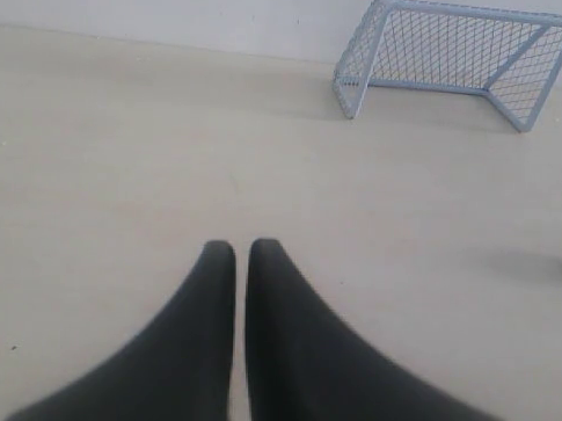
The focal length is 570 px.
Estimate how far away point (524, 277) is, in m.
0.414
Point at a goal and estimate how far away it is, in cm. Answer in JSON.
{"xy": [496, 55], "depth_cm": 66.7}
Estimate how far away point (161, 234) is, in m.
0.410
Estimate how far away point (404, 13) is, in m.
0.617
